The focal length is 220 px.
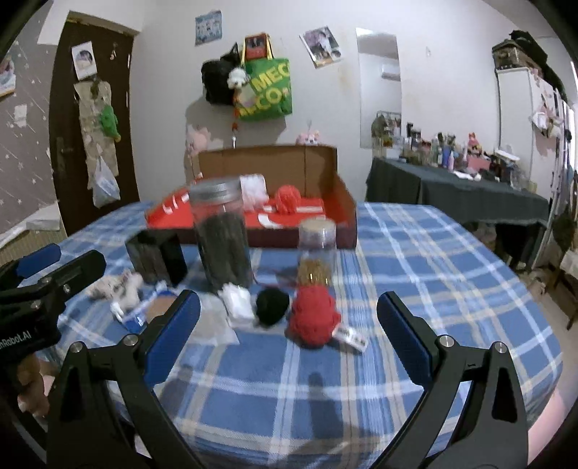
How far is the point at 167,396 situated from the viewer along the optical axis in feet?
0.396

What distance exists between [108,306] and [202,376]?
0.560ft

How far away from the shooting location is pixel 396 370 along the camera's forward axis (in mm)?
143

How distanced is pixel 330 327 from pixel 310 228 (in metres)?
0.102

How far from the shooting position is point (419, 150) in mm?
1066

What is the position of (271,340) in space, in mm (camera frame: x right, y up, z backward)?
(-14, -101, -188)

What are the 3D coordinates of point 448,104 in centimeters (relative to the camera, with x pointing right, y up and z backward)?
(116.2, 90.6, -110.2)

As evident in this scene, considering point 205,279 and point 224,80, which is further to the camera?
point 224,80

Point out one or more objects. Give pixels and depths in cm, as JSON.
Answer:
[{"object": "blue-and-white checked tablecloth", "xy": [415, 253], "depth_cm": 31.0}, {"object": "red knitted pompom", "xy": [314, 317], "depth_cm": 17.8}, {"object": "black pompom", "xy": [271, 305], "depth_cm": 19.7}, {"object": "white cloth wad", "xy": [236, 301], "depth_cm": 21.2}]

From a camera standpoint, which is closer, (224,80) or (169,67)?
(224,80)

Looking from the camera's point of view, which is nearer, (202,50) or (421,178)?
(421,178)

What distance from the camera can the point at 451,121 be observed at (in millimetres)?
1149

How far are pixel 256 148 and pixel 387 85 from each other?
1207 mm

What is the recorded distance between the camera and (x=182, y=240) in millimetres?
342

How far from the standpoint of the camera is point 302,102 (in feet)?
4.074

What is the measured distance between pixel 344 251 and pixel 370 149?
4.057ft

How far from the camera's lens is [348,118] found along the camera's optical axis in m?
1.260

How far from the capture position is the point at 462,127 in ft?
3.763
